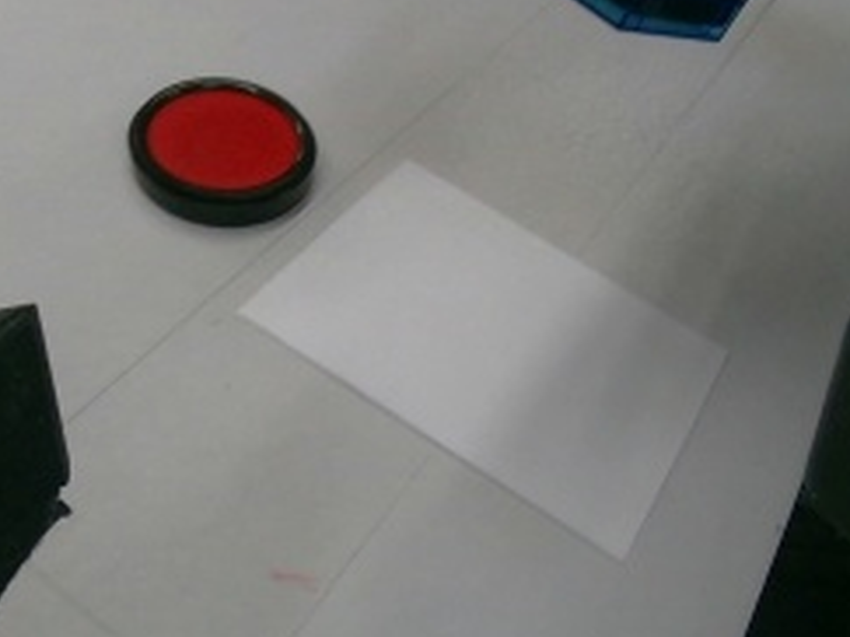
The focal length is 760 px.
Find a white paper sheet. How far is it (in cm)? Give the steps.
Position in the image: (547, 376)
Opposite edges: (322, 236), (672, 454)
Size in the image = √((672 − 322)² + (454 − 236)²) = 412 px
Actual size ≈ 14.7 cm
Depth = focal length × actual size ÷ size in the image = 760 × 14.7 ÷ 412 = 27.1 cm
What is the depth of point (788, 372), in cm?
28.7
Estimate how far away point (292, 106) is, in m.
0.297
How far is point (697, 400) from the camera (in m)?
0.272
